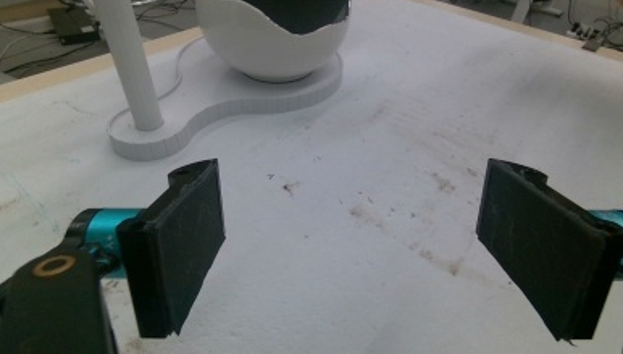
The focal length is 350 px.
please estimate depth for point (349, 248)
[A] 21cm [B] 30cm
Answer: A
Of point (438, 12) and point (399, 155), which lies nearer to the camera?
[A] point (399, 155) [B] point (438, 12)
Answer: A
Distance from camera: which is greater, point (212, 54) or point (265, 269)?
[A] point (265, 269) [B] point (212, 54)
Answer: B
Is the camera more than 10cm away from point (359, 183)?
[A] Yes [B] No
Answer: A
Please estimate how far point (212, 54) lies from point (399, 155).
[A] 79cm [B] 42cm [C] 22cm
Answer: C
Range to point (165, 157)?
[A] 26cm [B] 13cm
Answer: A
